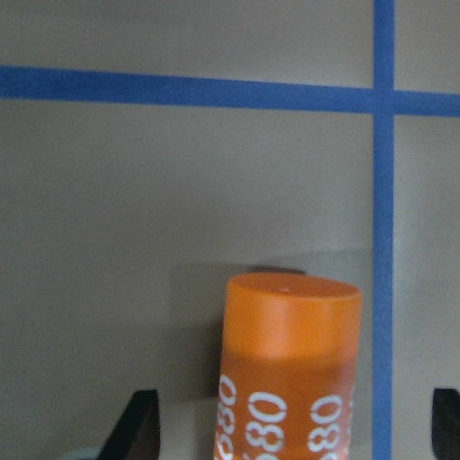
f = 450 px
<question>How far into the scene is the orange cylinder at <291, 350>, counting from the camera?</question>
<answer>13.9 cm</answer>
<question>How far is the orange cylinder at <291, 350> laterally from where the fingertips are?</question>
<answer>0.4 cm left</answer>
